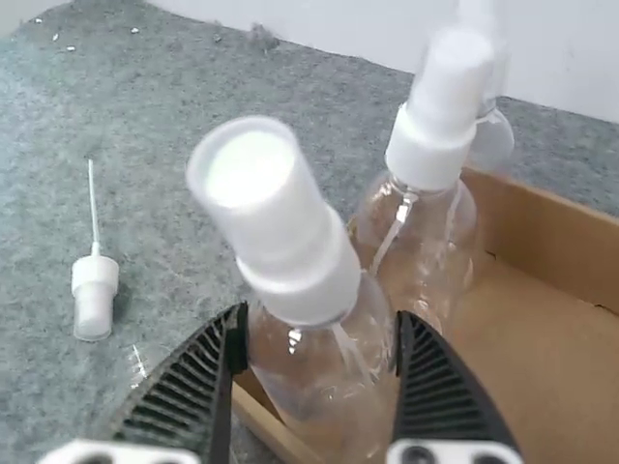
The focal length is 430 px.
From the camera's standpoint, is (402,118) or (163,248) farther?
(163,248)

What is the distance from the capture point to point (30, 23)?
1.618ft

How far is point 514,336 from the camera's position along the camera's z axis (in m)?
0.210

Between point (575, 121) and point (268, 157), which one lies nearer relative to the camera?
point (268, 157)

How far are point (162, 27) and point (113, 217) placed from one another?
0.275 metres

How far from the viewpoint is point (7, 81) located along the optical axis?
16.33 inches

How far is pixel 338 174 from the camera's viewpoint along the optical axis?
0.970 feet

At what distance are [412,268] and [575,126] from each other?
23.0cm

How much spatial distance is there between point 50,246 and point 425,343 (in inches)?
10.00

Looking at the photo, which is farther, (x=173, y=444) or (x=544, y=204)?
(x=544, y=204)

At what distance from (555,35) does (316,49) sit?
202 millimetres

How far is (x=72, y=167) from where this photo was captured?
321mm

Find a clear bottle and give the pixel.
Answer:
(305, 362)

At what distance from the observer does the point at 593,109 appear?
31.3 cm

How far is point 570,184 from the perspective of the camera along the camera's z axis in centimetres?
27.5

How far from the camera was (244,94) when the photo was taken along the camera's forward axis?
0.368m

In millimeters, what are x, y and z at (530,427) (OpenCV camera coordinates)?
(89, 82, 184)

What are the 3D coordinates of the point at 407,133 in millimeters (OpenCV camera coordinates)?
(25, -28, 122)
